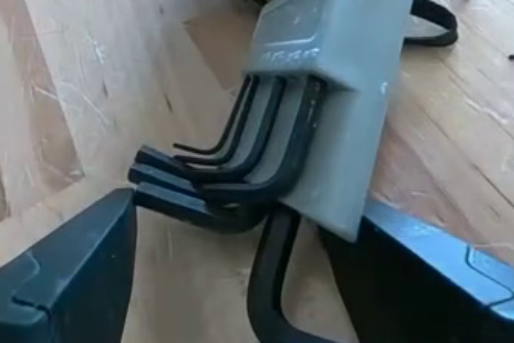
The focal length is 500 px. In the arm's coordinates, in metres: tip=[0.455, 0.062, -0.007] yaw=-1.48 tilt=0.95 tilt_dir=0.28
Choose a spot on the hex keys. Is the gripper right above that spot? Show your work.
Hex keys: pixel (303, 137)
Spot straight below the gripper: (235, 205)
Error right in the picture ≈ 0.016 m
Error up in the picture ≈ 0.003 m
Picture right, in the arm's axes = (cos(yaw), sin(yaw)) = (cos(-1.48), sin(-1.48)) = (0.091, -0.996)
Picture up, in the arm's axes = (-sin(yaw), cos(yaw)) = (0.996, 0.091)
Move = error right × picture right + error up × picture up = 0.016 × (0.091, -0.996) + 0.003 × (0.996, 0.091) = (0.004, -0.016) m
Goal = tip + move = (0.455, 0.062) + (0.004, -0.016) = (0.459, 0.046) m
Length of the move = √(0.004² + (-0.016)²) = 0.016 m
Lined up (within 0.02 m)? 0.016 < 0.02, so yes
